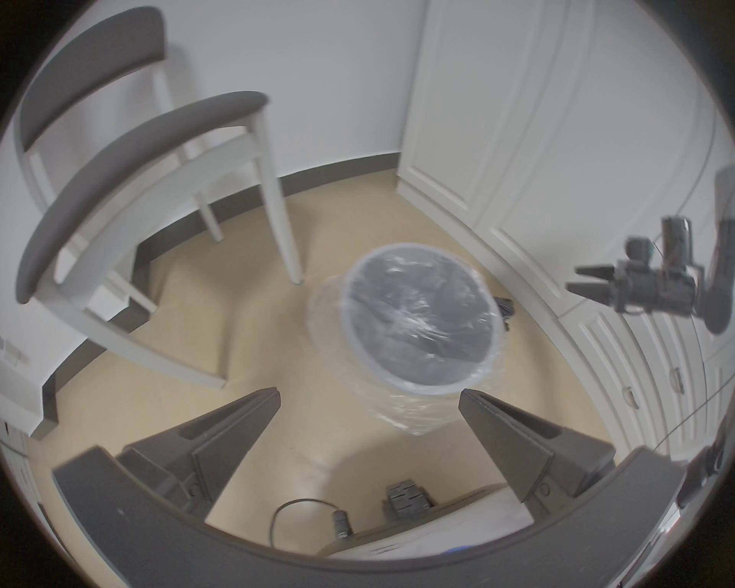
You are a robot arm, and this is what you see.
Q: what is distance of the surface at column 314, row 469 to the camera
Use centimeters. Answer in JSON.
A: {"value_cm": 31.2}
Q: Compared with the surface at column 467, row 281, is the surface at column 376, row 214 closer to the camera? Answer in JSON.
A: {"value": false}
Q: Camera-wise, the surface at column 202, row 350 or the surface at column 208, row 402, which is closer? Answer in JSON.
A: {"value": "surface at column 208, row 402"}
Q: So how far away from us is the surface at column 420, row 374 in this picture in centimeters? Answer in JSON.
A: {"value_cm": 22.0}
Q: Not the pixel distance, the real one: how far is the surface at column 208, row 402 from the surface at column 314, row 469 in centimeters? Answer in JSON.
A: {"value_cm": 28.3}
Q: Report the depth value at the surface at column 310, row 286. Use centimeters. Answer in JSON.
A: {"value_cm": 53.4}
